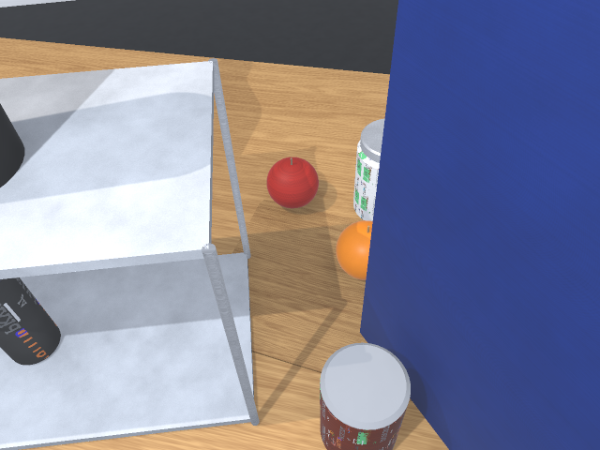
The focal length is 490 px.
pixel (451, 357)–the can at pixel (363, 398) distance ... 7.7 centimeters
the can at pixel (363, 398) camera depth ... 39.3 centimeters
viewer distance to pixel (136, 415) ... 48.9 centimeters
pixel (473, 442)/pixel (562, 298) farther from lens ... pixel (473, 442)
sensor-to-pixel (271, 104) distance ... 85.2 centimeters
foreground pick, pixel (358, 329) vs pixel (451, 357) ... pixel (451, 357)
